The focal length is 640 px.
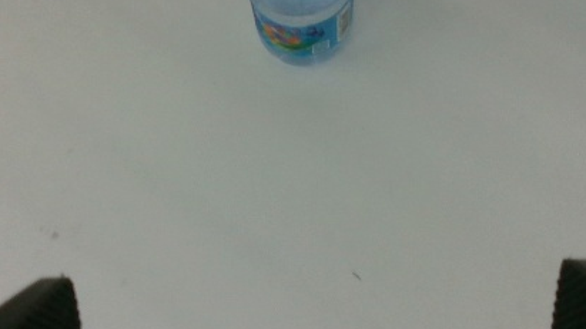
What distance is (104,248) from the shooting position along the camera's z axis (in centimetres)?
41.6

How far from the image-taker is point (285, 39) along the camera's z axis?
41.1 cm

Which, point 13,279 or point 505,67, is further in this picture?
point 505,67

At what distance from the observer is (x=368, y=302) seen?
15.69 inches

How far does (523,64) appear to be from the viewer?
1.475ft

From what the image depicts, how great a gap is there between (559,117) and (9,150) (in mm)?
374

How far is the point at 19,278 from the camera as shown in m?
0.413

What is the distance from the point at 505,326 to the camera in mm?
392

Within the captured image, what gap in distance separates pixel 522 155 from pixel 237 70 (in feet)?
0.663

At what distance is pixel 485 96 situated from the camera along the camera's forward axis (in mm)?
443

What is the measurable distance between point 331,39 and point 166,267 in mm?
184

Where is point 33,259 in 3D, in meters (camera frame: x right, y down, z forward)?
(-0.168, 0.062, 0.416)

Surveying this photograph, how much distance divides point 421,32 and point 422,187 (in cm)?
11.7

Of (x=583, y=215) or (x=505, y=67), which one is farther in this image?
(x=505, y=67)

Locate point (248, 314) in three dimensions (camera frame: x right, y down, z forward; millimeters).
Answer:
(-27, 93, 399)

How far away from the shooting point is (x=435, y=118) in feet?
1.440

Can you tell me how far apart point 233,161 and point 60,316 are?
32.3cm

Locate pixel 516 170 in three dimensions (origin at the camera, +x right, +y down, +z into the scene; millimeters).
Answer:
(146, 4, 424)

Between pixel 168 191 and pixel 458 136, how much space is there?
0.647 feet

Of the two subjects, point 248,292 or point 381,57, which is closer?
point 248,292

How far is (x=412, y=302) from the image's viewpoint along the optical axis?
39.8 centimetres
